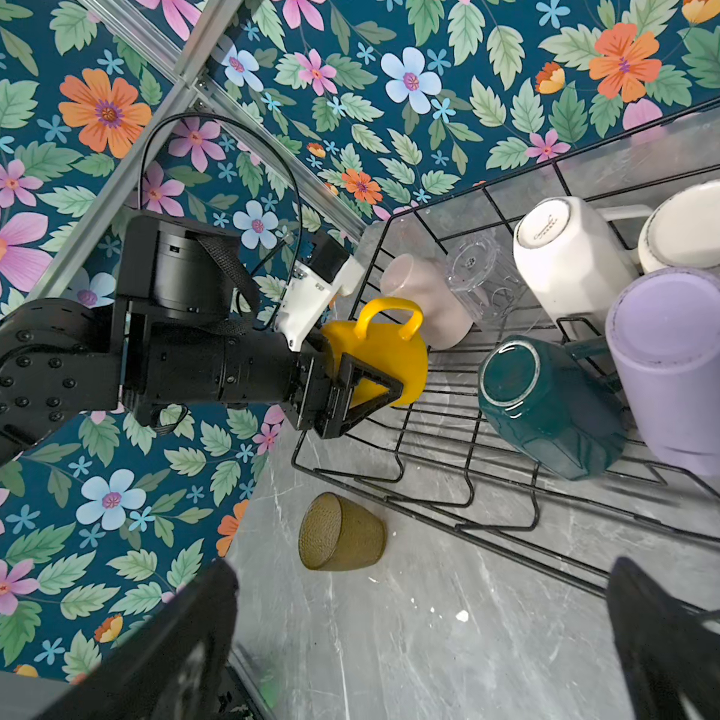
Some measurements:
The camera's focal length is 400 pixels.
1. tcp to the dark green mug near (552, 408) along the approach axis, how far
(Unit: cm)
16 centimeters.
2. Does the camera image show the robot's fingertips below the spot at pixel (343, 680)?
No.
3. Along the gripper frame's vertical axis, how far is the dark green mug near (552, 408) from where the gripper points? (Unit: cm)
Down 6 centimeters.
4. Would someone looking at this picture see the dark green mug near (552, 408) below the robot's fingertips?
No.
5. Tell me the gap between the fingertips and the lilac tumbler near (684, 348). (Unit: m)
0.18 meters.
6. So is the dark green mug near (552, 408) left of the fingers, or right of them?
Right.
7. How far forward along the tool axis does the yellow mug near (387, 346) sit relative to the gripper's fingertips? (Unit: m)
0.28 meters.
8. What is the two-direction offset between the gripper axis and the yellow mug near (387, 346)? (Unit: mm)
Left 22 millimeters and down 79 millimeters.
